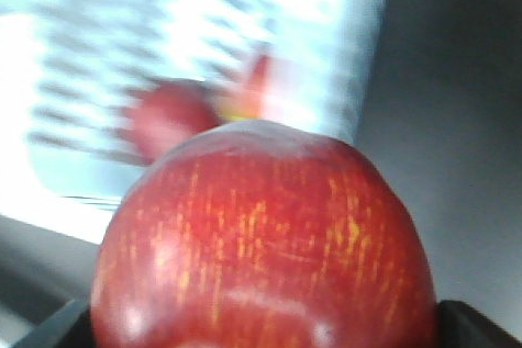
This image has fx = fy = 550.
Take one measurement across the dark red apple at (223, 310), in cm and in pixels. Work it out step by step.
Actual size: about 6.7 cm
Edge pixels: (96, 336), (429, 270)
Size in pixels = sqrt((429 - 96)^2 + (336 - 270)^2) = 339 px
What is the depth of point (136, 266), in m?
0.100
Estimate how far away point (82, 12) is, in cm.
34.3
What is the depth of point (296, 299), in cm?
8.6
